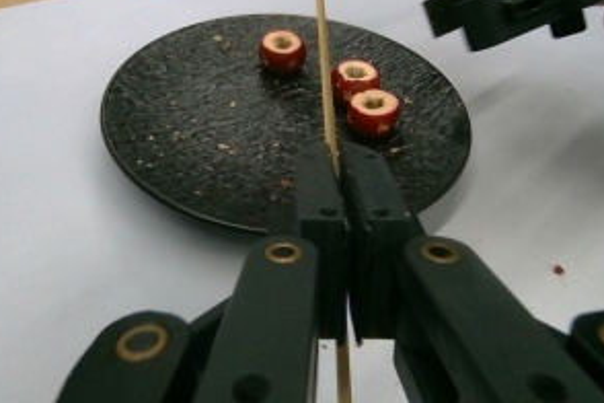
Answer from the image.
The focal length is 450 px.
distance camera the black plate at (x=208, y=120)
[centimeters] Close to 25.5 cm.
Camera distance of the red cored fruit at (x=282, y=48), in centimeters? Somewhere near 29.9 cm.
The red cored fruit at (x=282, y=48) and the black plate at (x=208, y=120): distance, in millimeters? Approximately 80 mm.
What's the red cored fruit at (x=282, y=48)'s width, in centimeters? 2.9 cm or so.
